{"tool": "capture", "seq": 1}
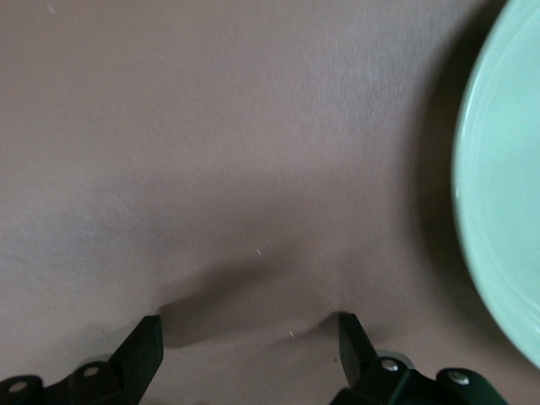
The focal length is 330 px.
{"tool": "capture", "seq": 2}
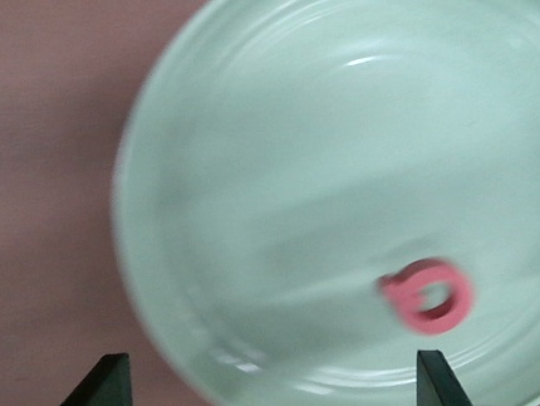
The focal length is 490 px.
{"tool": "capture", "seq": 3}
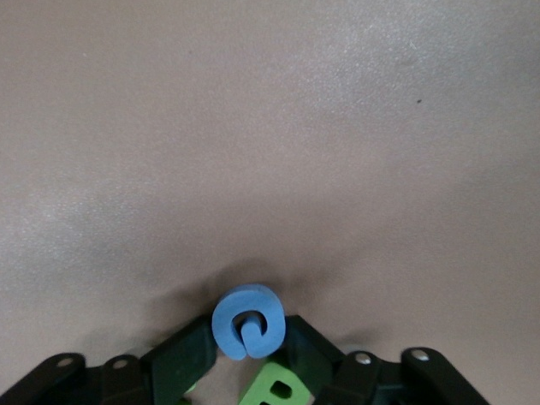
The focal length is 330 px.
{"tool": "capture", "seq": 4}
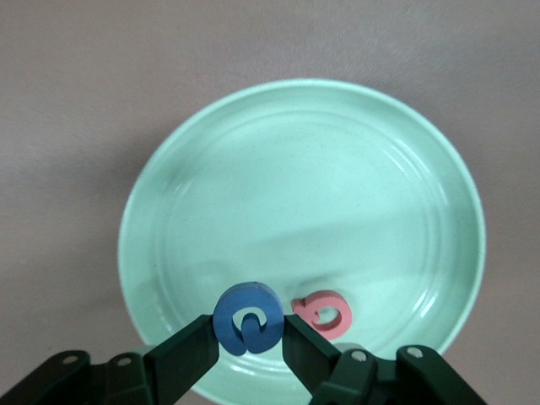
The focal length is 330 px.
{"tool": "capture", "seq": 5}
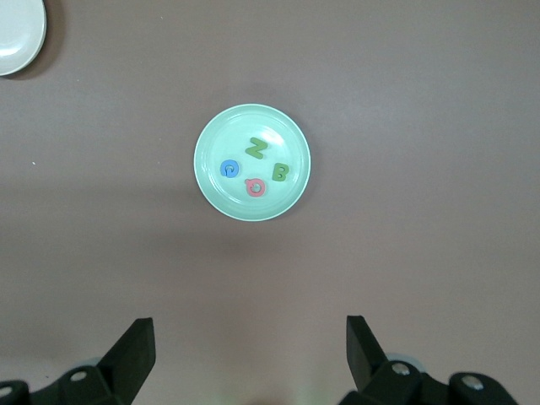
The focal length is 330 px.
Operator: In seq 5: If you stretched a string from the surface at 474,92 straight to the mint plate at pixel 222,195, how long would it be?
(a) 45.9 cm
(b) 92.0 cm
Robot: (a)
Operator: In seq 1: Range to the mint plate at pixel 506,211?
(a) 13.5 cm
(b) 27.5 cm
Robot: (a)
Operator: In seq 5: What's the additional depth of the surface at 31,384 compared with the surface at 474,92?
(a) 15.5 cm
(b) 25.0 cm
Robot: (a)
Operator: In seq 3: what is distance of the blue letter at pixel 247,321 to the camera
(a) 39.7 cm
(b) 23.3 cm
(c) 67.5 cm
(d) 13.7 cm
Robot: (d)
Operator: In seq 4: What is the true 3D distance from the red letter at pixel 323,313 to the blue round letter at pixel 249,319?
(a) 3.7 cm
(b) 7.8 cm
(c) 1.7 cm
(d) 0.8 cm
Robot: (b)
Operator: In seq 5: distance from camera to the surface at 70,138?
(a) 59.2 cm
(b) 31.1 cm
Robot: (a)
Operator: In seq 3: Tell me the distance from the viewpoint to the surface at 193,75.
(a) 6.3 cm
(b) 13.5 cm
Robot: (b)
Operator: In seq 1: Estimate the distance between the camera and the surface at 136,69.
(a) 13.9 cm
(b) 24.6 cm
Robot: (a)
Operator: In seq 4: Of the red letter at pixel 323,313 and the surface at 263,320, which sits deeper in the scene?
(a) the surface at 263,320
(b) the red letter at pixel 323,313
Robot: (b)
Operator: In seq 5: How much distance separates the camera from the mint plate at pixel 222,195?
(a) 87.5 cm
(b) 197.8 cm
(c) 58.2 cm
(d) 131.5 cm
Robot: (c)
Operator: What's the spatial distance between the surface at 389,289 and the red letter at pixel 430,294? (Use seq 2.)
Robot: 1.8 cm.
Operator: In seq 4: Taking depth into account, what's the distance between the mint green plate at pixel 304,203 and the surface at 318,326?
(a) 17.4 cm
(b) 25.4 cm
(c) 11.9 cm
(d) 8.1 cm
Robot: (d)
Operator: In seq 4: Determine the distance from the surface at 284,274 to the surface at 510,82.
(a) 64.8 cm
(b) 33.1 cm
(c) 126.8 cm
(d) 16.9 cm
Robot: (d)
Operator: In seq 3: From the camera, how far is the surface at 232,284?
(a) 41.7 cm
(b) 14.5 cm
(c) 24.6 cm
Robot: (b)
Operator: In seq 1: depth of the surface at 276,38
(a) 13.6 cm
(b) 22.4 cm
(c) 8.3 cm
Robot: (a)
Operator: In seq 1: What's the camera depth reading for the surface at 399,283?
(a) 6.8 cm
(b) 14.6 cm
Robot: (b)
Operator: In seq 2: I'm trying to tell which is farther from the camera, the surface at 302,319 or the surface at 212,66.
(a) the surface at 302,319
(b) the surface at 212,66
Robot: (a)
